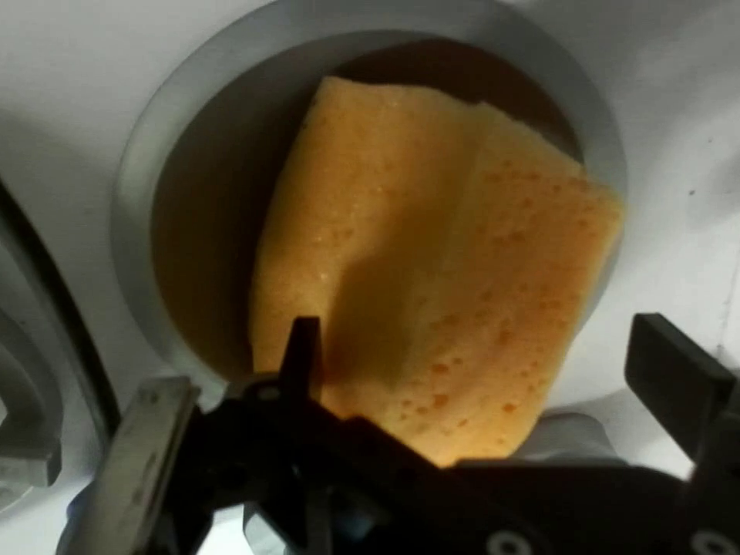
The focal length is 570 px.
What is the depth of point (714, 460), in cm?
8.8
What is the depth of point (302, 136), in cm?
15.8
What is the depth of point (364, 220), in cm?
14.9
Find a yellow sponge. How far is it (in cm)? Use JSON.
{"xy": [415, 269], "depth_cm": 14.3}
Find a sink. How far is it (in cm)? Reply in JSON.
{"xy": [134, 209], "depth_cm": 17.1}
